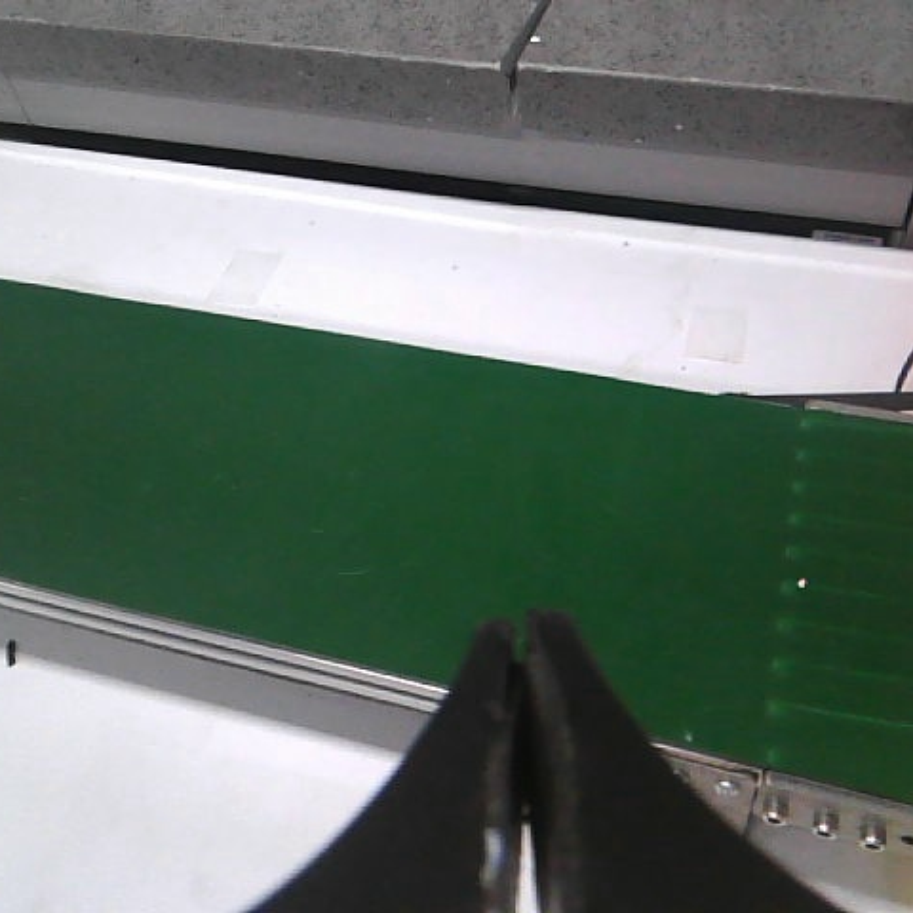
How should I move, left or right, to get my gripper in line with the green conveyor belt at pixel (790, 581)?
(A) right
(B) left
A

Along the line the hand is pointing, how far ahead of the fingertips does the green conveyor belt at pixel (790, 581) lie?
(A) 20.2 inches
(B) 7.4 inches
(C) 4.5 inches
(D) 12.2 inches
B

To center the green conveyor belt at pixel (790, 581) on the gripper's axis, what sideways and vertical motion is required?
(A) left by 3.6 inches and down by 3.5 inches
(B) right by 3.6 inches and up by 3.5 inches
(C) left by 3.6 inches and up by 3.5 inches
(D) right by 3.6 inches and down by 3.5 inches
D

